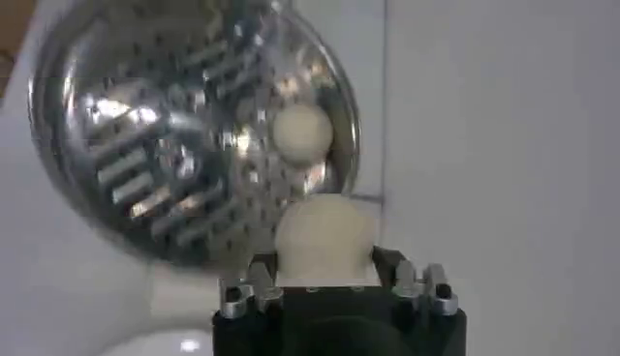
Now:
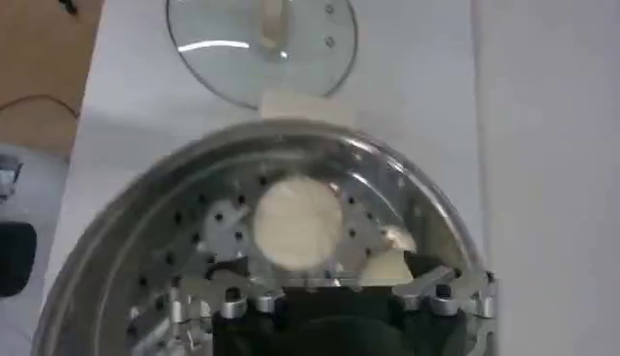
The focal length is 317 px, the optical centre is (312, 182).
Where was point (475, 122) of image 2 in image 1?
[374, 60]
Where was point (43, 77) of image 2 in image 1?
out of view
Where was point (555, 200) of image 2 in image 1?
[420, 111]
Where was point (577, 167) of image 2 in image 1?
[434, 85]
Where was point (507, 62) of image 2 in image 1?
[400, 20]
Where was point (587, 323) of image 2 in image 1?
[431, 187]
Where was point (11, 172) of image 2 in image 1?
out of view
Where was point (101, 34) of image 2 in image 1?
out of view
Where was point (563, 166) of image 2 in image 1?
[426, 86]
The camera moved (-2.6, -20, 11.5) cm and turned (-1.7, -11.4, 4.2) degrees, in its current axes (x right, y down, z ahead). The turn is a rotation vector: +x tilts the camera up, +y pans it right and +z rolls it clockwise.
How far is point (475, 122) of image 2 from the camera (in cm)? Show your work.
Same point in image 1: (374, 60)
Lens distortion: small
Without the rotation = (374, 60) rotated by (1.7, 11.4, -4.2) degrees = (434, 34)
Disparity in y = 34 - 122 = -88 px
Pixels from centre = 34 - 182 = -148 px
Depth = (focal length * move down - pixels from centre * move ahead) / disparity = (317 * (-20) - (-148) * 11.5) / (-88) = (-6340 - (-1702)) / (-88) = -4638 / (-88) = 52.7 cm
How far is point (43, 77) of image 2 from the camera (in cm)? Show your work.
Same point in image 1: out of view, so can't triangulate
Depth by eye ≈ 98.9 cm
